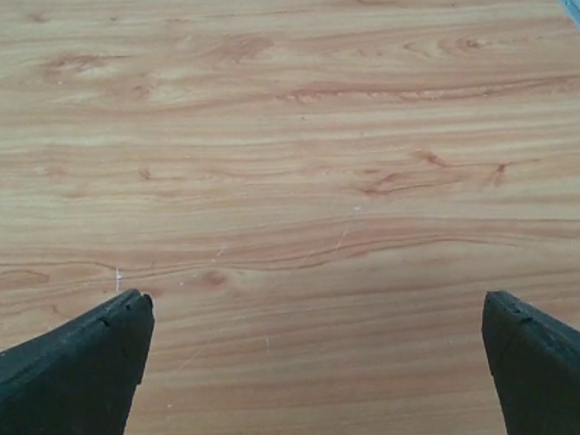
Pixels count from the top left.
Where along the depth axis is the surface at (549, 96), counting from the camera, in mm? A rough figure will do. 352 mm
So how far away from us is the surface at (328, 88) in this picture, in mm? A rough figure will do. 362 mm
Tell me how far it is between the surface at (117, 302) and the surface at (549, 96). Report lengths in mm. A rough figure will do. 317 mm
Hey, which is nearer the camera, the surface at (117, 302) or the surface at (231, 193)? the surface at (117, 302)
What depth does the camera see the surface at (560, 396) at, in mm? A rough figure will do. 99 mm
What distance separates the surface at (231, 193) from the surface at (444, 243), in mm? A rough figure will do. 116 mm
is the surface at (444, 243) further away than 500 mm from cam nope
How far is the surface at (560, 396) to the surface at (536, 71), in mm? A rough figure will do. 322 mm
